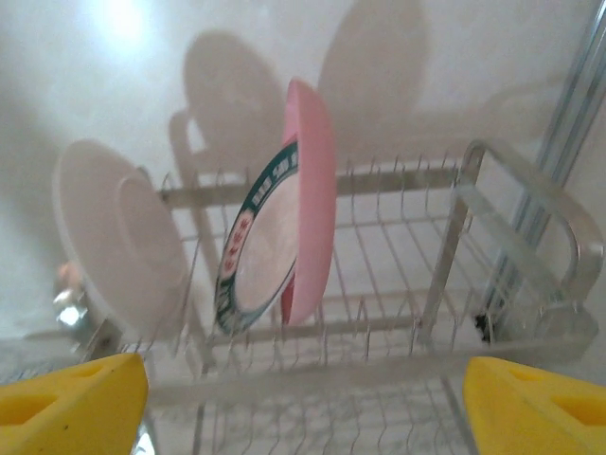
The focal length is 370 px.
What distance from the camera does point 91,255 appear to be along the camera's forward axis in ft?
0.795

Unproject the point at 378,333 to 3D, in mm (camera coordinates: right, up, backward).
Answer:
(138, -188, -681)

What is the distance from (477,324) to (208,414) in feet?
1.645

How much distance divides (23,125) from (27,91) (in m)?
0.048

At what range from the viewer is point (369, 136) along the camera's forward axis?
48.4cm

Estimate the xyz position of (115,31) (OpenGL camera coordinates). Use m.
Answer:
(-0.197, 0.208, -0.387)

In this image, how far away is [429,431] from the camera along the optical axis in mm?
545

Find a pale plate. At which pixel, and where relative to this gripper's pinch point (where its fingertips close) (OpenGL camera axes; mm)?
(123, 237), offset (-134, 31, -184)

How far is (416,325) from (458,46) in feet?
1.451

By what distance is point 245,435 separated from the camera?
1.819 feet

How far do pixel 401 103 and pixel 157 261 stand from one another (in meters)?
0.336

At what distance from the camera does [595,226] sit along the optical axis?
0.898 ft

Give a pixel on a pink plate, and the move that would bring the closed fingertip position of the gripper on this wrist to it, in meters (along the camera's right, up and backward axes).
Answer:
(312, 209), offset (0.005, 0.049, -0.123)

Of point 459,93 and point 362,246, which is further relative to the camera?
point 362,246

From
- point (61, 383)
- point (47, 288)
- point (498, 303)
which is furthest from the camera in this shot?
point (498, 303)

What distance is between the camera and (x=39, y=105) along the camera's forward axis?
43.4 cm

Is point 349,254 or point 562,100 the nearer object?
point 562,100

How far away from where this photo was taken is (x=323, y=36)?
40.2 centimetres

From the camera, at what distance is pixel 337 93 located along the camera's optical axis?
44.4 centimetres
